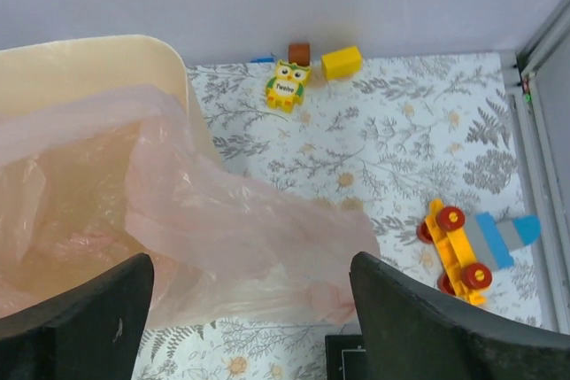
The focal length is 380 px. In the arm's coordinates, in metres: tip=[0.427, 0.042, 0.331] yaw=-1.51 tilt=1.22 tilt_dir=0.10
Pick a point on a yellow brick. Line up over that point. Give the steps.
Yellow brick: at (341, 62)
Where the gripper would land: (289, 318)
Gap right in the image ≈ 0.085 m
Gap up in the image ≈ 0.332 m
Image right, in the arm's axes = (cos(yaw), sin(yaw)) = (cos(-1.51), sin(-1.51)) = (0.061, -0.998)
Image up, in the arm's axes = (-sin(yaw), cos(yaw)) = (0.998, 0.061)
Move = gap right × image right + gap up × image up = 0.085 × (0.061, -0.998) + 0.332 × (0.998, 0.061) = (0.337, -0.065) m
Goal = tip + move = (0.427, 0.042) + (0.337, -0.065) = (0.764, -0.023) m
Distance to move = √(0.337² + (-0.065)²) = 0.343 m
Lined up to begin with (within 0.02 m)? 0.343 ≥ 0.02, so no
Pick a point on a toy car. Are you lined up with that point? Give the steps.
Toy car: at (463, 248)
Where the gripper would land: (289, 318)
Gap right in the image ≈ 0.190 m
Gap up in the image ≈ 0.065 m
Image right, in the arm's axes = (cos(yaw), sin(yaw)) = (cos(-1.51), sin(-1.51)) = (0.061, -0.998)
Image up, in the arm's axes = (-sin(yaw), cos(yaw)) = (0.998, 0.061)
Move = gap right × image right + gap up × image up = 0.190 × (0.061, -0.998) + 0.065 × (0.998, 0.061) = (0.076, -0.186) m
Goal = tip + move = (0.427, 0.042) + (0.076, -0.186) = (0.503, -0.144) m
Distance to move = √(0.076² + (-0.186)²) = 0.201 m
Lined up (within 0.02 m)? 0.201 ≥ 0.02, so no
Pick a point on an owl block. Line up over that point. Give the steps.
Owl block: at (284, 84)
Where the gripper would land: (289, 318)
Gap right in the image ≈ 0.007 m
Gap up in the image ≈ 0.310 m
Image right, in the arm's axes = (cos(yaw), sin(yaw)) = (cos(-1.51), sin(-1.51)) = (0.061, -0.998)
Image up, in the arm's axes = (-sin(yaw), cos(yaw)) = (0.998, 0.061)
Move = gap right × image right + gap up × image up = 0.007 × (0.061, -0.998) + 0.310 × (0.998, 0.061) = (0.310, 0.012) m
Goal = tip + move = (0.427, 0.042) + (0.310, 0.012) = (0.737, 0.054) m
Distance to move = √(0.310² + 0.012²) = 0.310 m
Lined up to begin with (within 0.02 m)? 0.310 ≥ 0.02, so no
